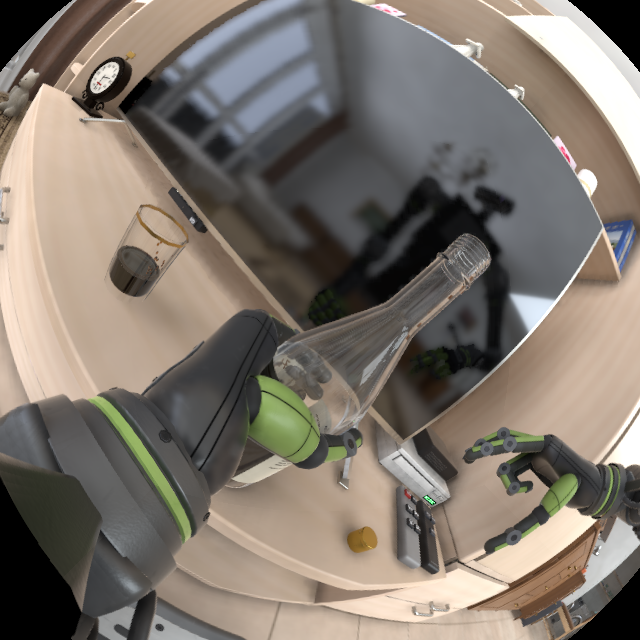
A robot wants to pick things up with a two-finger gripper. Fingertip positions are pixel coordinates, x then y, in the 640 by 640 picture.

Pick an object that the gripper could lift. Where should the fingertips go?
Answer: [[351, 523], [365, 560]]

